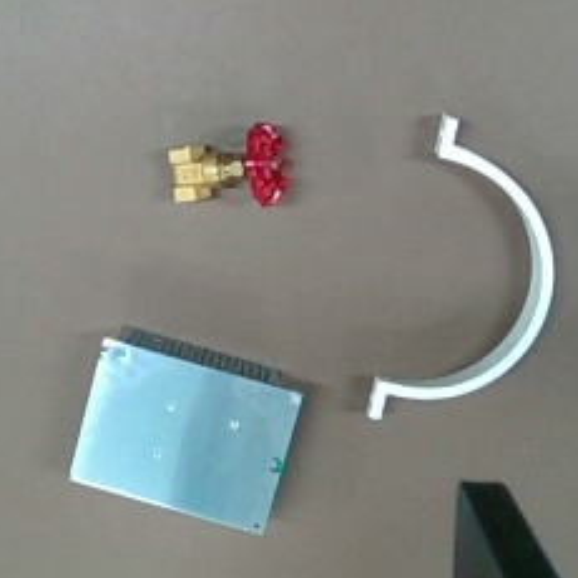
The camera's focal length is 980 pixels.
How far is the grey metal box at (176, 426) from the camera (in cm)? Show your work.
Physical span ≈ 13.2 cm
Opposite edges: (88, 400), (288, 459)
Apparent span = √((288 - 88)² + (459 - 400)²) = 209 px
Distance from the camera = focal length · physical span / apparent span = 980 · 13.2 / 209 = 61.9 cm
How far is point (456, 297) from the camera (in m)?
0.63
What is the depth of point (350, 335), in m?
0.64
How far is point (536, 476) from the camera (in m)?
0.64
